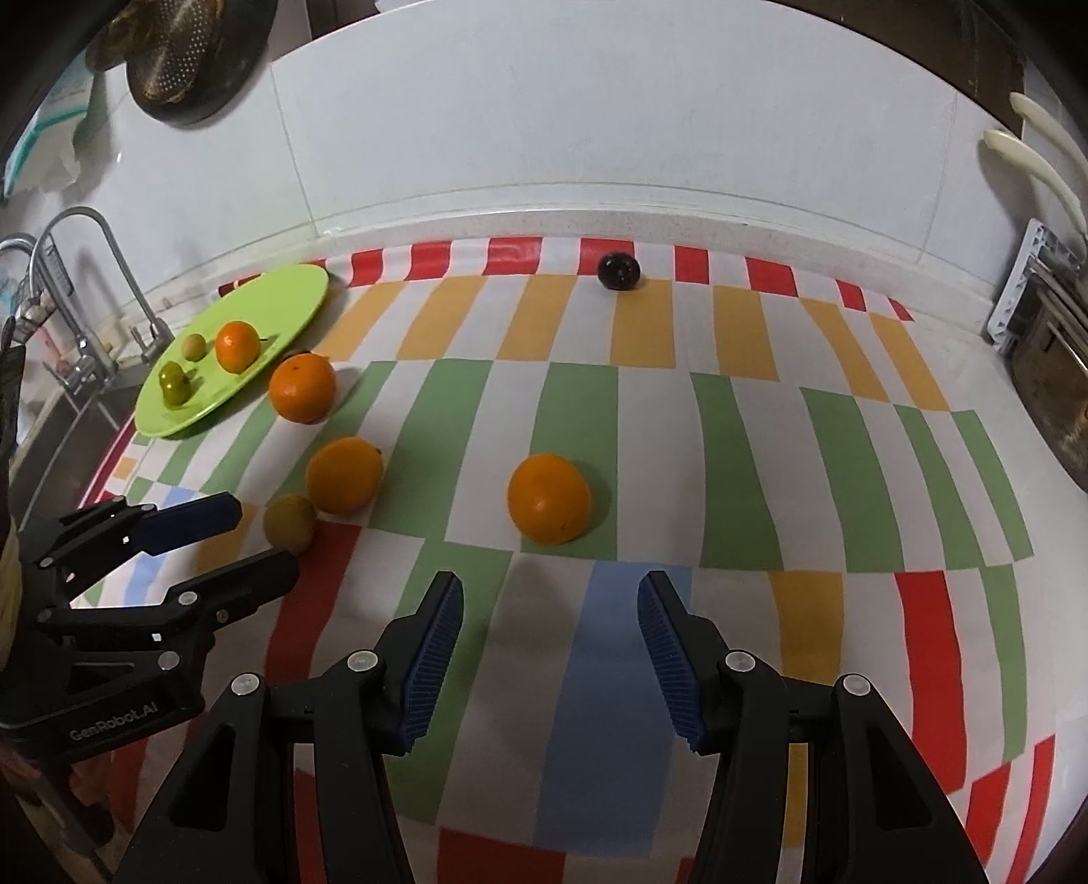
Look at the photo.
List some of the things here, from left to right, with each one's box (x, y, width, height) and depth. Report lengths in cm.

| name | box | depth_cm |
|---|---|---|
| green plate | [135, 265, 193, 173] | 30.1 |
| orange fruit | [215, 320, 45, 54] | 22.9 |
| orange fruit | [269, 353, 67, 71] | 19.6 |
| orange fruit | [305, 437, 79, 78] | 16.1 |
| orange fruit | [507, 454, 85, 91] | 14.6 |
| dark purple fruit | [597, 252, 44, 39] | 26.1 |

